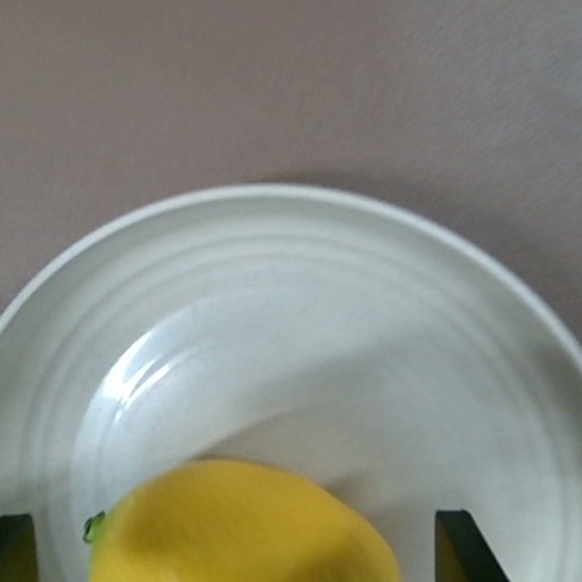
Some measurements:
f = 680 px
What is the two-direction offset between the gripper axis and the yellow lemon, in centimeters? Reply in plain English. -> 0.2cm to the right and 1.0cm down.
